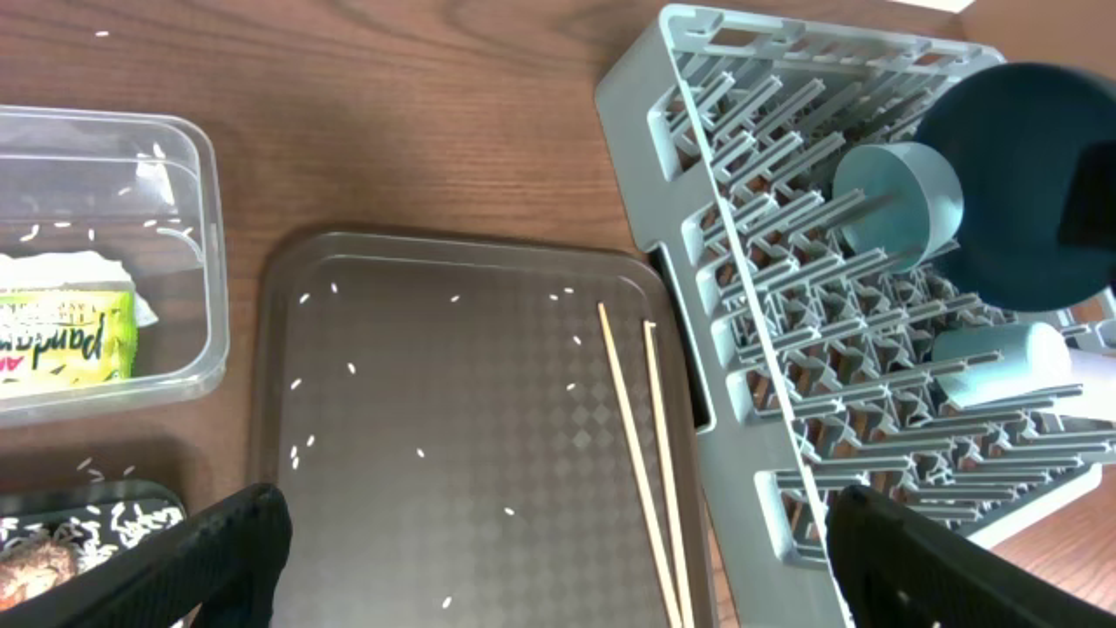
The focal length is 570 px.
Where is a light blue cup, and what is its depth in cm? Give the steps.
Position in the image: (904, 177)
Opposite edges: (896, 145), (902, 271)
Size in the image = sqrt((902 - 896)^2 + (271 - 145)^2) = 126 px
Actual size ≈ 10.6 cm
Depth = focal length * actual size / size in the image = 570 * 10.6 / 126 = 48.0 cm
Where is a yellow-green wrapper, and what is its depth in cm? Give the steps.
Position in the image: (67, 328)
Opposite edges: (68, 292), (68, 388)
Size in the image = 388 - 292 = 96 px
Actual size ≈ 4.8 cm
Depth = focal length * actual size / size in the image = 570 * 4.8 / 96 = 28.5 cm
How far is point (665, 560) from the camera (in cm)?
40.7
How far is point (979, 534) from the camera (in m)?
0.51
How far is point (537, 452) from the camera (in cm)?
39.1
